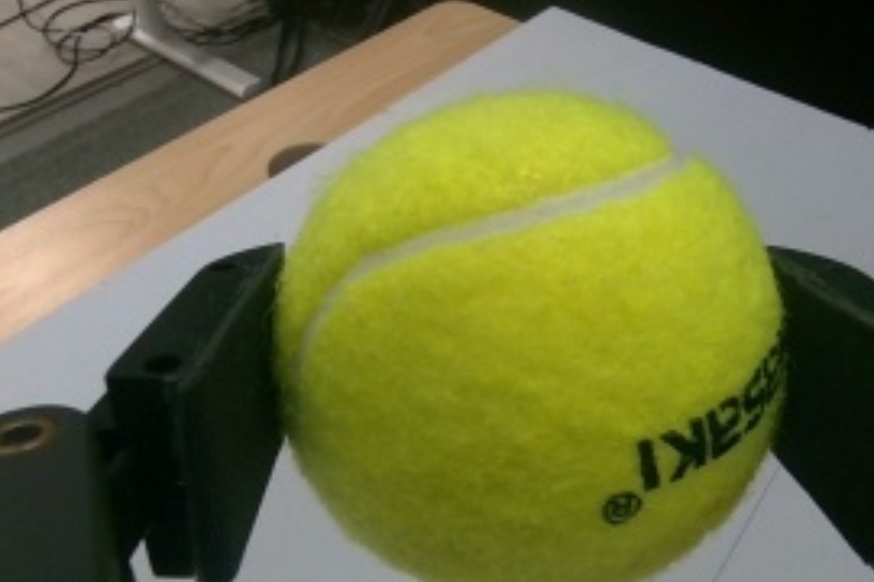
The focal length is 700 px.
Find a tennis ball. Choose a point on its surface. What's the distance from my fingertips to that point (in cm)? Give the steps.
Where the fingertips would meet: at (506, 325), depth ≈ 10.8 cm
Tennis ball: at (526, 347), depth ≈ 7.7 cm
Ahead = object depth - fingertip depth = 7.7 - 10.8 = -3.1 cm
Right of the fingertips ≈ 0.1 cm
Down from the fingertips ≈ 0.4 cm
Total distance = sqrt(ahead^2 + right^2 + down^2) = sqrt((-3.1)^2 + 0.1^2 + 0.4^2) = 3.1 cm
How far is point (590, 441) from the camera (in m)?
0.08
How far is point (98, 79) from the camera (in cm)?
172.0
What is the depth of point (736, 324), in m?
0.08
